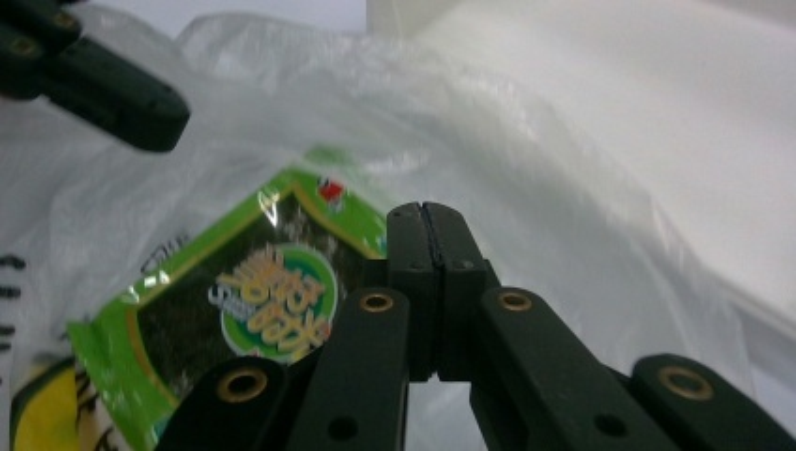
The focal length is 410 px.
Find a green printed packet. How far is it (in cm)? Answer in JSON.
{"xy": [241, 297], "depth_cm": 17.3}
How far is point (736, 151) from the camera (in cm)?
20.2
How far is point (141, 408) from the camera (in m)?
0.15
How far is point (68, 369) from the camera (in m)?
0.17
